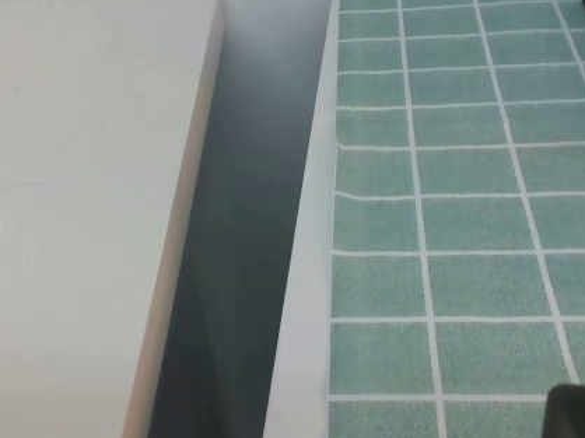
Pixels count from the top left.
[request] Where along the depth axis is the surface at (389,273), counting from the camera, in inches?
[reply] 15.2
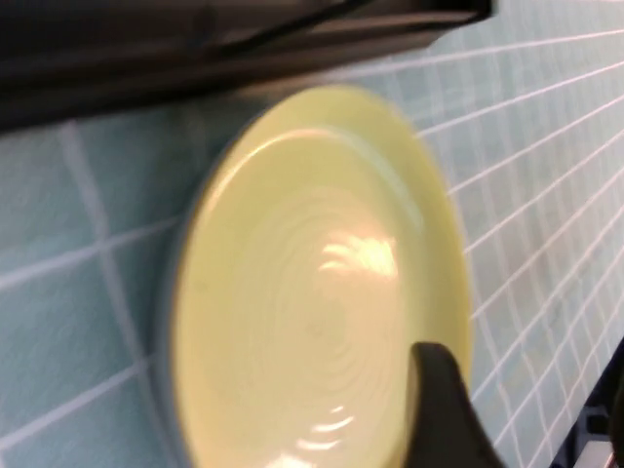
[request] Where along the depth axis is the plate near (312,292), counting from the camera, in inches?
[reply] 10.2
